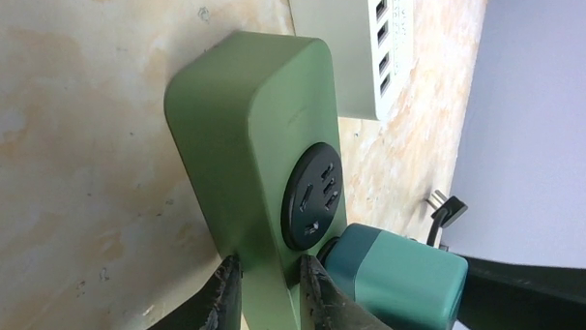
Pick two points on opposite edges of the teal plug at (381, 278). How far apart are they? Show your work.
True size ≈ 4.7 cm
Edge pixels: (324, 258), (458, 305)
Size in pixels = √((458 - 324)² + (305 - 258)²) = 142 px
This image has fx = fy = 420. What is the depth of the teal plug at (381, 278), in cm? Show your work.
Distance = focal length × true size / size in pixels = 420 × 4.7 / 142 = 13.9 cm
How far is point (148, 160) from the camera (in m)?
0.115
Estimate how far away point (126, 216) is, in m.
0.113
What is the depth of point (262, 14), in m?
0.143
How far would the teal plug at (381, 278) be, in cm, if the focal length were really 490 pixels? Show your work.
Distance = focal length × true size / size in pixels = 490 × 4.7 / 142 = 16.2 cm
